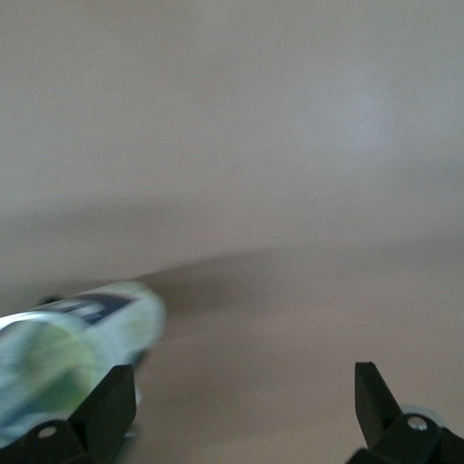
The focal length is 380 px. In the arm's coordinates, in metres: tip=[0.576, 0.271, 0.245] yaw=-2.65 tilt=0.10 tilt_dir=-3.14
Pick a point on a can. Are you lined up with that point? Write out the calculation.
Can: pixel (19, 391)
Spot straight below the gripper: (237, 252)
Gap right in the image ≈ -0.130 m
Gap up in the image ≈ -0.040 m
Image right, in the arm's axes = (cos(yaw), sin(yaw)) = (cos(-2.65), sin(-2.65)) = (-0.882, -0.472)
Image up, in the arm's axes = (-sin(yaw), cos(yaw)) = (0.472, -0.882)
Move = gap right × image right + gap up × image up = -0.130 × (-0.882, -0.472) + (-0.040) × (0.472, -0.882) = (0.096, 0.097) m
Target = tip + move = (0.576, 0.271) + (0.096, 0.097) = (0.672, 0.368) m
Length of the move = √(0.096² + 0.097²) = 0.136 m
Lined up (within 0.02 m)? 0.136 ≥ 0.02, so no
